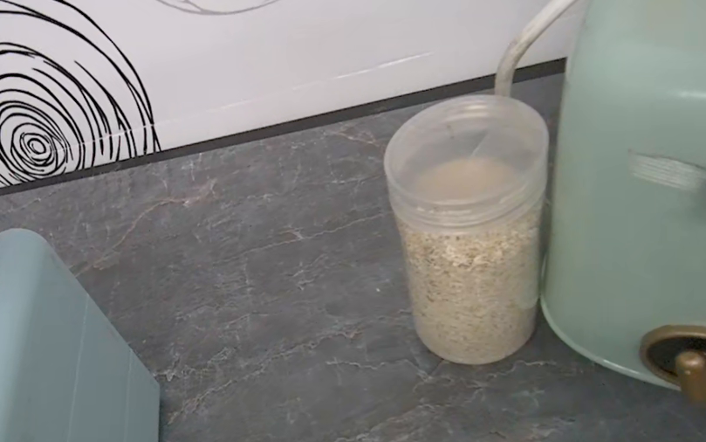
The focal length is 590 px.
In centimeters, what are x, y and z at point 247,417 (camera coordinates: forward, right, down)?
(35.8, -6.4, 11.4)

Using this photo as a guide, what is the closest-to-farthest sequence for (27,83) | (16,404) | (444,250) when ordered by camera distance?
(16,404), (444,250), (27,83)

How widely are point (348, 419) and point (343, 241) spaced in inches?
5.18

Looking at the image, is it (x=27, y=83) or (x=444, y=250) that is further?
(x=27, y=83)

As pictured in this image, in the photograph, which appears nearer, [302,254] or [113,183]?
[302,254]

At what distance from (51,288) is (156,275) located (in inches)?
7.72

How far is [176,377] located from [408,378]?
152 mm

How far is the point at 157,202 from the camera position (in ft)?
1.684

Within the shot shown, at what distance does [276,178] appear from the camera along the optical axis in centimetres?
49.9

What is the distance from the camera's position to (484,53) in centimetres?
55.3

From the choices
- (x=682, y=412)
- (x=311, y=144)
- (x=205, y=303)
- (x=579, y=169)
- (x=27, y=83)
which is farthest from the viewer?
(x=27, y=83)

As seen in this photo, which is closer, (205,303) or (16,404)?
(16,404)

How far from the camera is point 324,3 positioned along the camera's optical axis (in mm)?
526

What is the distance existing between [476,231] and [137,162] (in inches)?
15.81

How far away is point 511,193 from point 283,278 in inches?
7.55

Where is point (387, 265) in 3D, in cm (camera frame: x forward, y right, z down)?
(41.8, 1.9, 2.9)

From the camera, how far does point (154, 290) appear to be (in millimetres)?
443

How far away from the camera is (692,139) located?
0.236 metres

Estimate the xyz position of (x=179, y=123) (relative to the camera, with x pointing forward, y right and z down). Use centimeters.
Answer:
(58.8, -17.4, -9.3)

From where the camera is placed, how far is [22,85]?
0.557 meters

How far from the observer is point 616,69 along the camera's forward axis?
9.70 inches

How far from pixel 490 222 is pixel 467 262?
24 mm

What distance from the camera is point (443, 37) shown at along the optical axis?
544 millimetres
